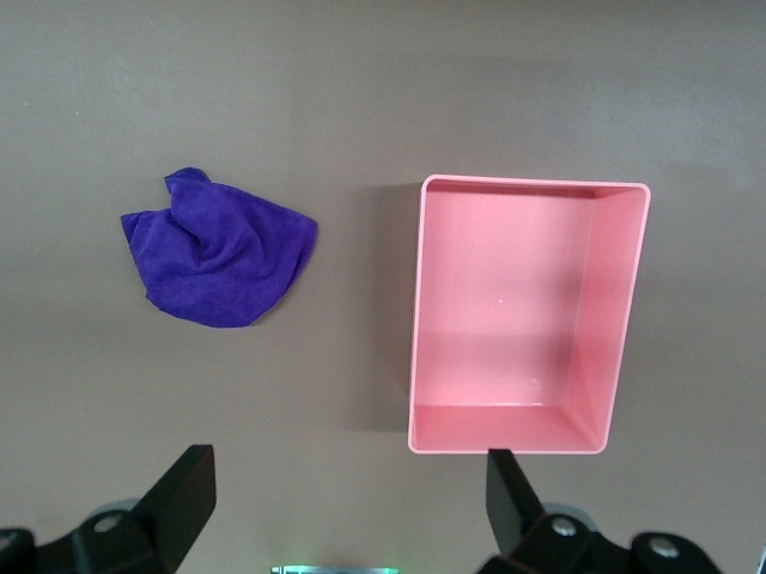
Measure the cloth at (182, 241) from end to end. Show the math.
Real size ≈ 21.4 cm
Endpoints: (123, 215), (289, 287)
Apparent size = sqrt((289 - 123)^2 + (287 - 215)^2) = 181 px
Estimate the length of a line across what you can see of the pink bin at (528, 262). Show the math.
Real size ≈ 33.1 cm
Endpoints: (521, 453), (535, 180)
Apparent size = sqrt((535 - 521)^2 + (453 - 180)^2) = 273 px
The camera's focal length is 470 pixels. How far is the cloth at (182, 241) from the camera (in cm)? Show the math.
Depth = focal length * real size / apparent size = 470 * 21.4 / 181 = 55.6 cm
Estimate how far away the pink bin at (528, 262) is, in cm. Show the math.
Depth = focal length * real size / apparent size = 470 * 33.1 / 273 = 57.0 cm
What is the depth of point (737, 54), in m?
0.542
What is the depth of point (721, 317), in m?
0.626
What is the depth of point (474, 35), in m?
0.526
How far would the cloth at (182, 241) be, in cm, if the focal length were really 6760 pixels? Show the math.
Depth = focal length * real size / apparent size = 6760 * 21.4 / 181 = 799.2 cm
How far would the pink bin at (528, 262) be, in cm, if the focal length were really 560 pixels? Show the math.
Depth = focal length * real size / apparent size = 560 * 33.1 / 273 = 67.9 cm
